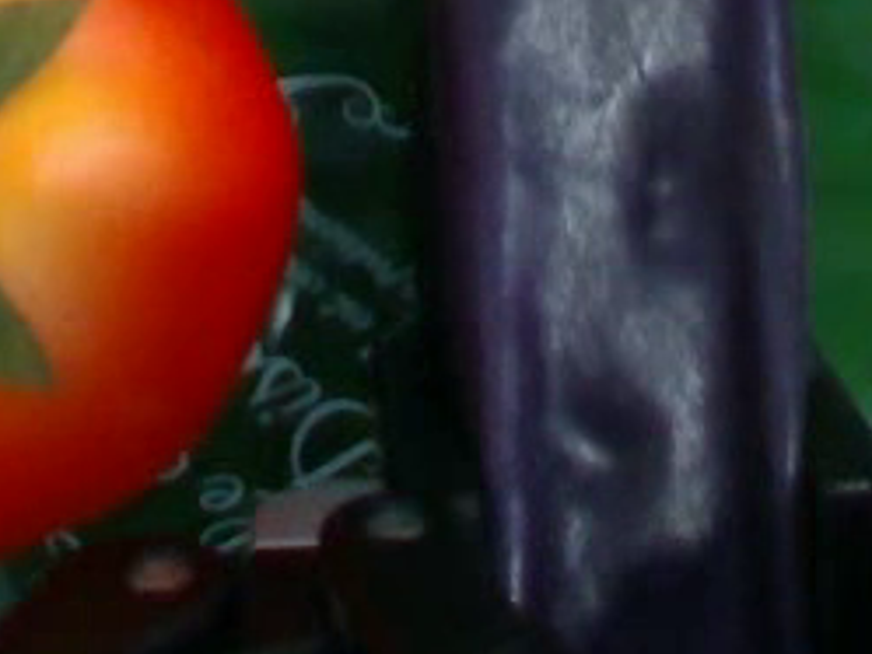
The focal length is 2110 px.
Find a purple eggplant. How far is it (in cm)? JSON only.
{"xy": [611, 103], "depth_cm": 16.6}
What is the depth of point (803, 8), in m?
0.209
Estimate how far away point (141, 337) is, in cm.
15.3
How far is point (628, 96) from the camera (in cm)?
16.6
